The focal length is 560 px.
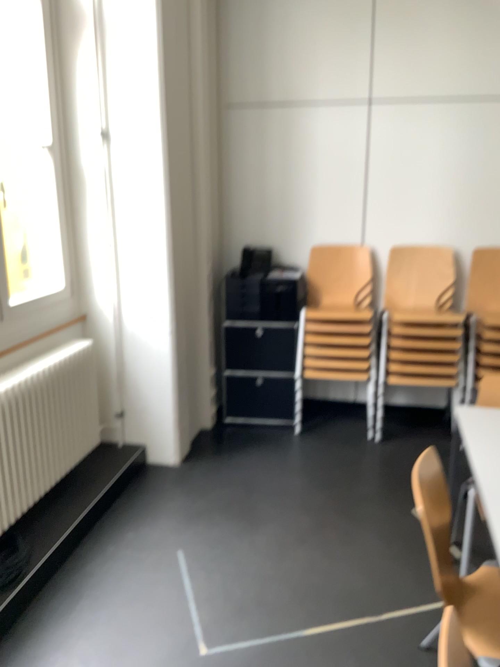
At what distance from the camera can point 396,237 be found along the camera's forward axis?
3.84 metres

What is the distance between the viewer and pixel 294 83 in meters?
3.72

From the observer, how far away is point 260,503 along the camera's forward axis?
2.88 m

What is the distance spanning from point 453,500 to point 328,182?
2.29 m

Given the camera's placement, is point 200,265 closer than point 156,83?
No

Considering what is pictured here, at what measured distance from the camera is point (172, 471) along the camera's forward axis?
3205 mm

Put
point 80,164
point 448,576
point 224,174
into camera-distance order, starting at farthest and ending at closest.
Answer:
point 224,174, point 80,164, point 448,576

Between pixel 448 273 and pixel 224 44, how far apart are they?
215cm

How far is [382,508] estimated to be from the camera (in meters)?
2.82

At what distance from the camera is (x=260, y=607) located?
217 cm

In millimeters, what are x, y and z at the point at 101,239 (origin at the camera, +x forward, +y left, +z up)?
(3125, 819, 480)

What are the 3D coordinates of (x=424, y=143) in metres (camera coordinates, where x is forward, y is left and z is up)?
(3.65, -1.14, 1.19)

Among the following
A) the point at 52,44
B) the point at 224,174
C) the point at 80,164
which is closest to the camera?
the point at 52,44

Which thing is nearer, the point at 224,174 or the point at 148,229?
the point at 148,229

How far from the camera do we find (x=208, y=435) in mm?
3684

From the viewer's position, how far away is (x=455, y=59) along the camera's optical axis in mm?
3496

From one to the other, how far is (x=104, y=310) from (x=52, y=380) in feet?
2.38

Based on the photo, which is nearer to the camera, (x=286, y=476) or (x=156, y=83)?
(x=156, y=83)

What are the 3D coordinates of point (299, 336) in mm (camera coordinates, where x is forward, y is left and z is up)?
(3660, -329, -65)

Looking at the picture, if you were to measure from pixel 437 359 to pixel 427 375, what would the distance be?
4.9 inches

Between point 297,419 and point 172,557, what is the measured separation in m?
1.52

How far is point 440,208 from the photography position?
3.73 meters

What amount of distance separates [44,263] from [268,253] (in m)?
1.61
